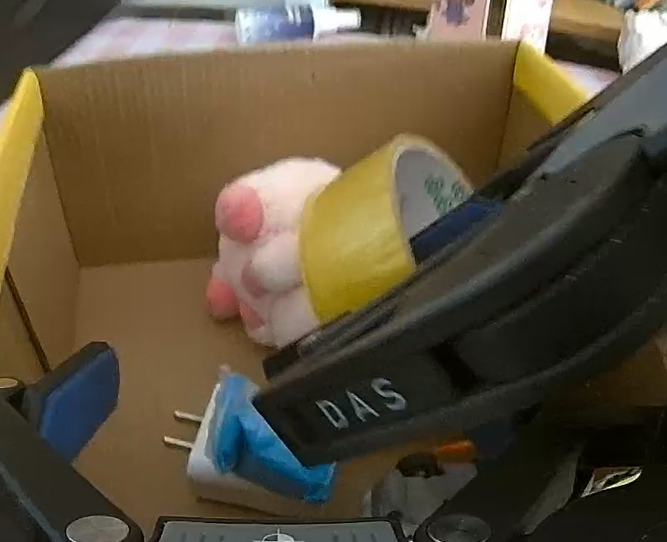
Query: From the camera's point of view, how much farther is the blue-wrapped plug at (254, 446) than point (19, 510)? A rough figure will do.
Result: 13 cm
Query: More than 20 cm between the camera and point (406, 381)?
Result: no
Query: the depth at point (142, 202)? A rough figure will do.
Result: 29 cm
Query: If you stretched a string from point (497, 474) straight to the blue-wrapped plug at (254, 446), how long would it be? A rough figure will do.
Result: 13 cm
Query: Say whether point (548, 307) is located less than 4 cm from the camera that shot this.
Result: no
